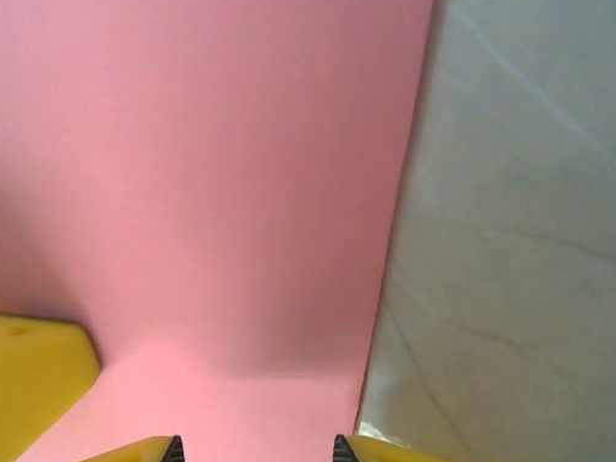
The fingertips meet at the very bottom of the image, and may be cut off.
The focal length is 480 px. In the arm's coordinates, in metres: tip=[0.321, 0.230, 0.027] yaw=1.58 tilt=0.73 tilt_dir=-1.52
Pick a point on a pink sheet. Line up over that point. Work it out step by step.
Pink sheet: at (176, 156)
Where the gripper would land: (305, 417)
Error right in the image ~ -0.026 m
Error up in the image ~ 0.053 m
Image right, in the arm's axes = (cos(yaw), sin(yaw)) = (cos(1.58), sin(1.58)) = (-0.009, 1.000)
Image up, in the arm's axes = (-sin(yaw), cos(yaw)) = (-1.000, -0.009)
Move = error right * image right + error up * image up = -0.026 * (-0.009, 1.000) + 0.053 * (-1.000, -0.009) = (-0.053, -0.026) m
Goal = tip + move = (0.321, 0.230) + (-0.053, -0.026) = (0.268, 0.204) m
Distance to move = sqrt((-0.053)**2 + (-0.026)**2) = 0.059 m
Lined up already (within 0.02 m)? 0.059 >= 0.02, so no
